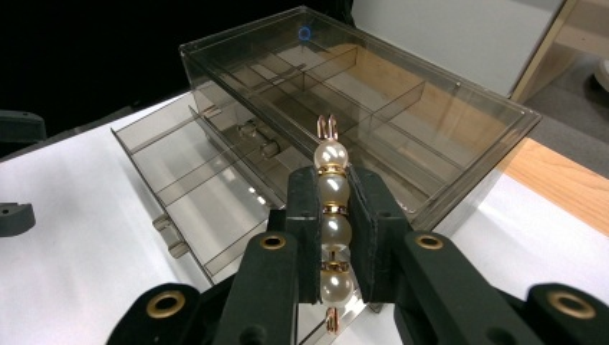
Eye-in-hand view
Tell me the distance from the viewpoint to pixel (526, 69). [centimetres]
113.1 cm
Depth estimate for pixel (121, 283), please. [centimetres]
23.0 cm
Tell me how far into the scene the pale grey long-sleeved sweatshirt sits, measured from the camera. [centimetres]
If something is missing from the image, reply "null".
null
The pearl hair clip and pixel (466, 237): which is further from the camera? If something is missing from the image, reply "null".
pixel (466, 237)
